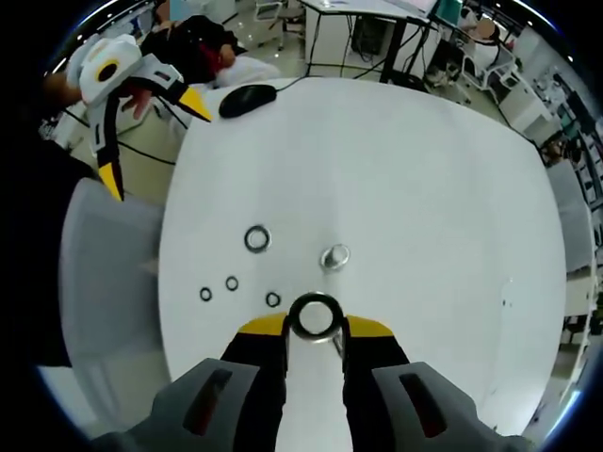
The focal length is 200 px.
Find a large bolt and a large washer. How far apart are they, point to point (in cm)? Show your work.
Large bolt: at (334, 257), depth ~ 21.7 cm
Large washer: at (316, 315), depth ~ 22.1 cm
Difference across the image ~ 7.4 cm
Depth difference = 22.1 - 21.7 = 0.4 cm
Distance = sqrt(difference across the image**2 + depth difference**2) = sqrt(7.4**2 + 0.4**2) = 7.4 cm
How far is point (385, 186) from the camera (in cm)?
26.2
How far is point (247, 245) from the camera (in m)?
0.24
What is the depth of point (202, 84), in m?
0.62
